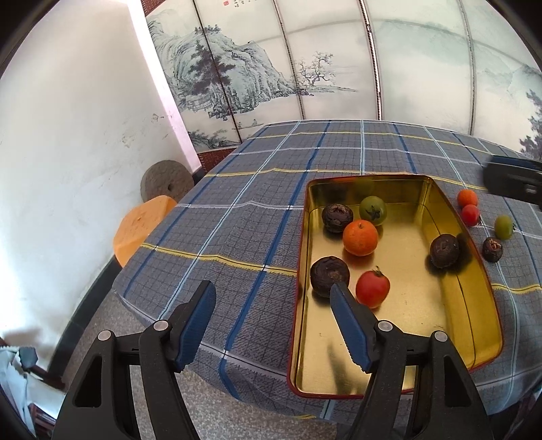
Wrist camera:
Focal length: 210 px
Of the two, the spot at (228, 379) and the spot at (272, 109), the farther is the spot at (272, 109).
Relative to the camera, the spot at (216, 287) sits at a depth of 9.1 in.
The nearer to the camera, of the spot at (330, 280) and the spot at (165, 242), is the spot at (330, 280).
